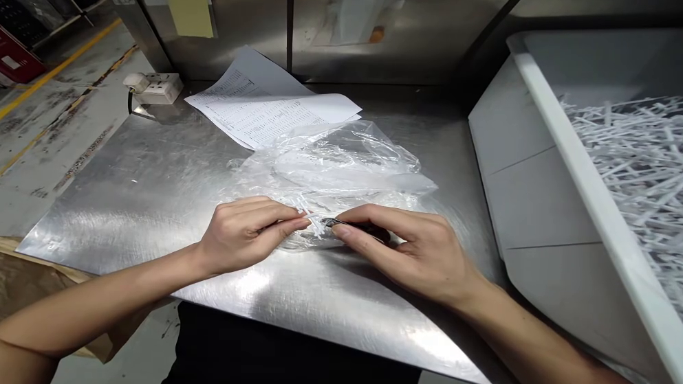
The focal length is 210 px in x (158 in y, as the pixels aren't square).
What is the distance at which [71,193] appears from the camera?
0.708 feet

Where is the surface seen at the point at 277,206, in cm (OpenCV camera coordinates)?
(-5.9, 2.0, 20.8)

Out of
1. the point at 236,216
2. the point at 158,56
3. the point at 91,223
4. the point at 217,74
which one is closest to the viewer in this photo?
the point at 236,216

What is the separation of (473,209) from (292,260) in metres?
0.250

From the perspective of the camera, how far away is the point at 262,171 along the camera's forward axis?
317 millimetres

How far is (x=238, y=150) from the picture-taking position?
33.1cm

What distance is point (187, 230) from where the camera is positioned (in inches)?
9.83

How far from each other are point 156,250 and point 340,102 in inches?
17.35

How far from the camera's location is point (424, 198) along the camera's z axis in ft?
1.187

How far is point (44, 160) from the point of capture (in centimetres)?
83.1

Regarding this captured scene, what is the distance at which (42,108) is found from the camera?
0.924m

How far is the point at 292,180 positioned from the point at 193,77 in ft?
1.329

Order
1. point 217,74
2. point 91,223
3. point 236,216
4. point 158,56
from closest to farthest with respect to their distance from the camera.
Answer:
1. point 236,216
2. point 91,223
3. point 158,56
4. point 217,74

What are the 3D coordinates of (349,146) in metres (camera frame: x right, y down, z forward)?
(0.011, -0.093, 0.363)

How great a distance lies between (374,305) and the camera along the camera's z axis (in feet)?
0.919

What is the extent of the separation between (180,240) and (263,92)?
0.408 meters

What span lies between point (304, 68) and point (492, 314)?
50.4 centimetres

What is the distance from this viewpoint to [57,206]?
20.1 cm

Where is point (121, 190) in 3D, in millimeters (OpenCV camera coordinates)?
(-348, 0, 247)

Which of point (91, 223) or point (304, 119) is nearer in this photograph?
point (91, 223)

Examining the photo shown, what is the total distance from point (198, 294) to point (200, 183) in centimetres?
20.1

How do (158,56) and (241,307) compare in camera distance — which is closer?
(241,307)
